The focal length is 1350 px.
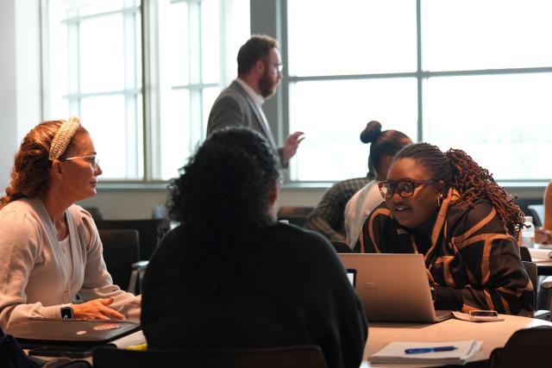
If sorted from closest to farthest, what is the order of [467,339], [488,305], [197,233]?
[197,233] → [467,339] → [488,305]

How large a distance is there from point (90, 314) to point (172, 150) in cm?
984

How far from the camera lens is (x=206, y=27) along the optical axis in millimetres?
13105

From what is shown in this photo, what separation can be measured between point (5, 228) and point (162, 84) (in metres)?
9.56

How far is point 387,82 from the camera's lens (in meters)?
12.4

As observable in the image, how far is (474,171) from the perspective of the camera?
4451 mm

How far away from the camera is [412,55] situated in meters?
12.3

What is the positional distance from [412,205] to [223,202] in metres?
1.85

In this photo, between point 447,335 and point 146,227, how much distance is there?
15.8ft

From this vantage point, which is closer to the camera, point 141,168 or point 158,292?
point 158,292

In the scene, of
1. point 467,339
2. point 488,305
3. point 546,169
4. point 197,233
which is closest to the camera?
point 197,233

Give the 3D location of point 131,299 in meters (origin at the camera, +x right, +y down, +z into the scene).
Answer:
(-0.46, 0.37, 4.33)

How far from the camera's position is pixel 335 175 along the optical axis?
1280 cm

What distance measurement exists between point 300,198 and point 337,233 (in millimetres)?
5167

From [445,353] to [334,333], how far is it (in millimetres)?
581

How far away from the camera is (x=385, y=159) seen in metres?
6.94

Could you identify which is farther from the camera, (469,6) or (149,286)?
(469,6)

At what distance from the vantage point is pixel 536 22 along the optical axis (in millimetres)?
11823

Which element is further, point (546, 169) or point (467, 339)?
point (546, 169)

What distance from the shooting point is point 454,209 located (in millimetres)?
4325

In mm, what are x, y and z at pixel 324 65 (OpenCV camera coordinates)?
(458, -1118, 12678)

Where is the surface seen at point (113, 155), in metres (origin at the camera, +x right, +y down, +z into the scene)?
(-1.70, -0.30, 14.07)

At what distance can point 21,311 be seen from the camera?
3722 mm
